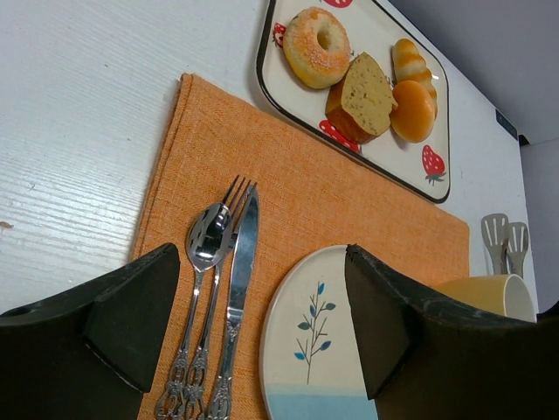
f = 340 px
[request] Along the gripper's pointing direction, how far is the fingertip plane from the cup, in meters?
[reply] about 0.080 metres
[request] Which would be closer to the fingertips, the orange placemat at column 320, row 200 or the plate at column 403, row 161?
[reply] the orange placemat
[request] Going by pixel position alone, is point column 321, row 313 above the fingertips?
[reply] no
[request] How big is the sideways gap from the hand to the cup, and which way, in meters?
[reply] 0.248 metres right
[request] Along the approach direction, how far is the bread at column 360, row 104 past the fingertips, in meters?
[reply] about 0.278 metres
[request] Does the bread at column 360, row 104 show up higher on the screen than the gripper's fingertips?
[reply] yes
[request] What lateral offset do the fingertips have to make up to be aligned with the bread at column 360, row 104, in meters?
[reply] 0.108 metres right
